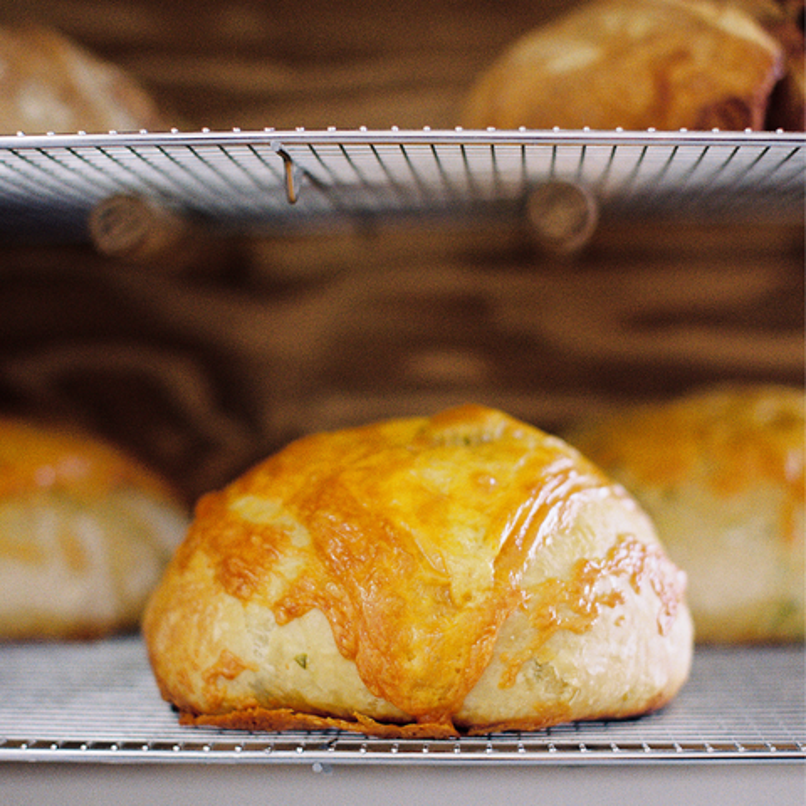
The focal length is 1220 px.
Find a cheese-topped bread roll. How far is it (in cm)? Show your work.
Pixel: (420, 586)
Edge pixels: (153, 596), (682, 576)
Span in the image = sqrt((682 - 153)^2 + (596 - 576)^2) = 529 px
Actual span: about 15.0 cm
Depth = focal length * actual span / span in the image = 1220 * 15.0 / 529 = 34.6 cm
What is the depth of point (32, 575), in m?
0.44
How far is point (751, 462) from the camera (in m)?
0.43
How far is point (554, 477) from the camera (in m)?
0.36
